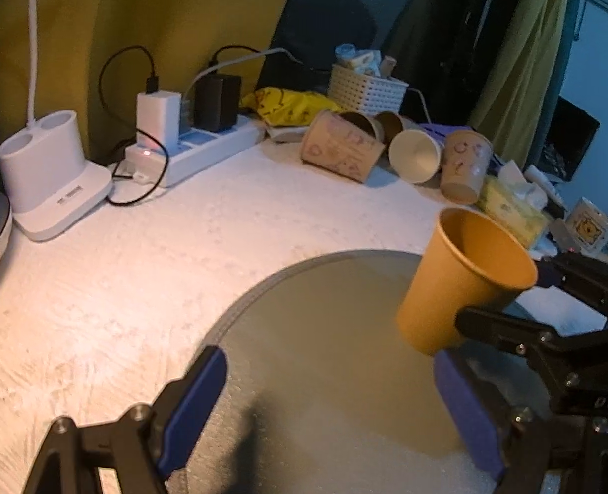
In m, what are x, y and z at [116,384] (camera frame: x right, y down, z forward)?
(-0.101, 0.069, 0.124)

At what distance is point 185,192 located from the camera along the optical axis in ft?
0.899

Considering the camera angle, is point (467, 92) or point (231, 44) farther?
point (467, 92)

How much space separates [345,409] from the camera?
142 mm

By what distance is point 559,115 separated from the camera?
1.172 metres

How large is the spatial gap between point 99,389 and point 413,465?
6.72 inches

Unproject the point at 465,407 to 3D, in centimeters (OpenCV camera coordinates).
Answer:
(5.1, 5.1, 7.7)

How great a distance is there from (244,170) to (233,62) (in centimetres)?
13.3

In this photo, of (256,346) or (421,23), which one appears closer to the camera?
(256,346)

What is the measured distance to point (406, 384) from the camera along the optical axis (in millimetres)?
159

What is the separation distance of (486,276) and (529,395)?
13.3 centimetres

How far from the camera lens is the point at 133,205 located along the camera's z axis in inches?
9.56

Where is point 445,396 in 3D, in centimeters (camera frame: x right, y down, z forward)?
(5.2, 5.5, 9.4)

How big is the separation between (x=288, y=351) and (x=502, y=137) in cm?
116.3

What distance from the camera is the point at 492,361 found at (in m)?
0.181

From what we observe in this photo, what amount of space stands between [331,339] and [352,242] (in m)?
0.107

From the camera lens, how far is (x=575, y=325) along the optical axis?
0.769ft

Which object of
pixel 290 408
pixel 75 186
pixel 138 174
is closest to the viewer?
pixel 290 408

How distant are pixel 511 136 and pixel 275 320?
1.158 meters

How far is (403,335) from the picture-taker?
18.7 cm

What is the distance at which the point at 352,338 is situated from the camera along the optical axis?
180 millimetres

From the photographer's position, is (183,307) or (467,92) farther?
(467,92)

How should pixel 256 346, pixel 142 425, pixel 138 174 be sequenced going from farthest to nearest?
1. pixel 138 174
2. pixel 256 346
3. pixel 142 425
